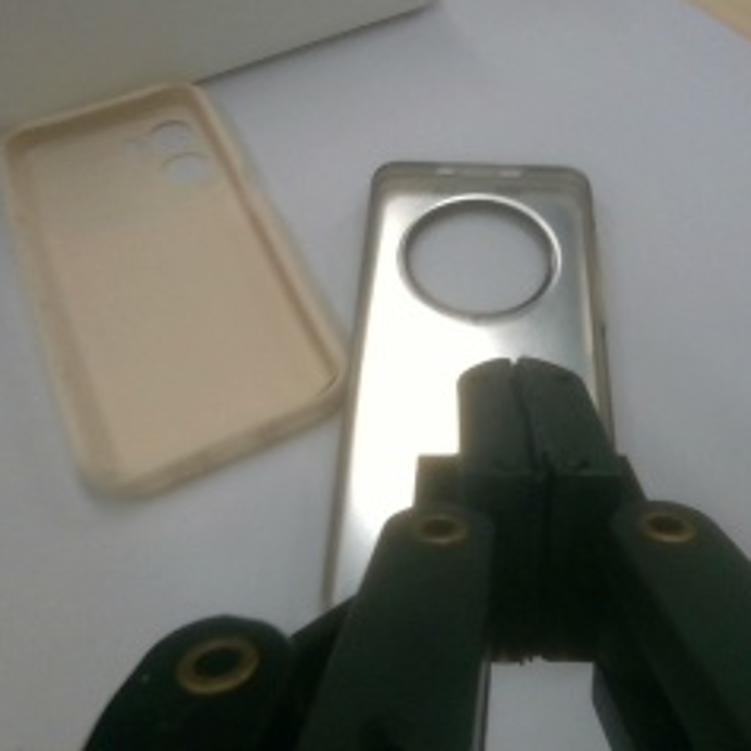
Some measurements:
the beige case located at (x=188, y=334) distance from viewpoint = 0.22 m.
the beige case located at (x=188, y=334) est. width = 0.08 m.
